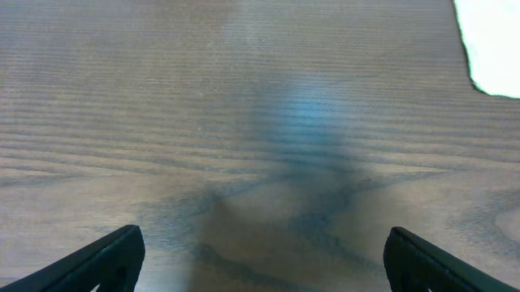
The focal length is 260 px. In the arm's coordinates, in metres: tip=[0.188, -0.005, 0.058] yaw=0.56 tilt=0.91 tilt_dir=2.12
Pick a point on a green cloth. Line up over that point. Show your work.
Green cloth: at (488, 17)
Going straight down, the gripper lands at: (257, 253)
Error right in the image ≈ 0.219 m
Error up in the image ≈ 0.211 m
Image right, in the arm's axes = (cos(yaw), sin(yaw)) = (cos(0.56), sin(0.56)) = (0.847, 0.531)
Image up, in the arm's axes = (-sin(yaw), cos(yaw)) = (-0.531, 0.847)
Move = error right × image right + error up × image up = 0.219 × (0.847, 0.531) + 0.211 × (-0.531, 0.847) = (0.073, 0.295) m
Goal = tip + move = (0.188, -0.005) + (0.073, 0.295) = (0.261, 0.290) m
Length of the move = √(0.073² + 0.295²) = 0.304 m
Lined up already (within 0.02 m)? 0.304 ≥ 0.02, so no
